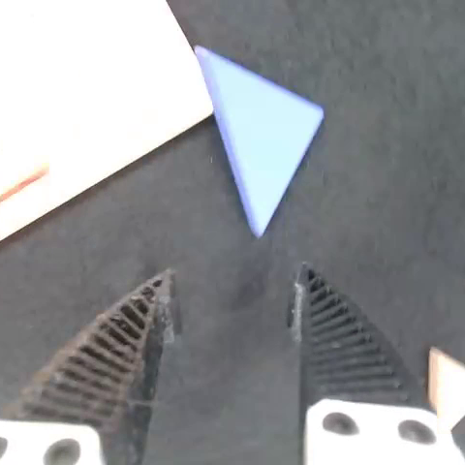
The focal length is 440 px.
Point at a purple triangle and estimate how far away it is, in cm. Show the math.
Location: (261, 145)
Opposite edges: (222, 143), (322, 112)
Span in pixels = √((322 - 222)² + (143 - 112)²) = 105 px
True span ≈ 3.6 cm
Depth = focal length × true span / span in pixels = 440 × 3.6 / 105 = 15.1 cm
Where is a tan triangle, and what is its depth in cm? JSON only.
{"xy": [457, 383], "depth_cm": 20.2}
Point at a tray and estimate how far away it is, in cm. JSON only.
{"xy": [105, 127], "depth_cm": 15.0}
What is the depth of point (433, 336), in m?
0.199
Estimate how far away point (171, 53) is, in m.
0.145
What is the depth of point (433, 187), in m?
0.172
